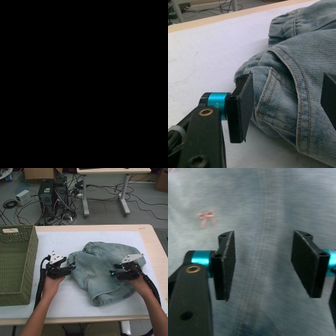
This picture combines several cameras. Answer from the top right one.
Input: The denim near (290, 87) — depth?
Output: I'd say 14.2 cm.
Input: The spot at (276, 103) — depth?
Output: I'd say 13.2 cm.
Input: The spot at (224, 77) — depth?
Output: I'd say 21.7 cm.
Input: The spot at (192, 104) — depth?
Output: I'd say 18.7 cm.
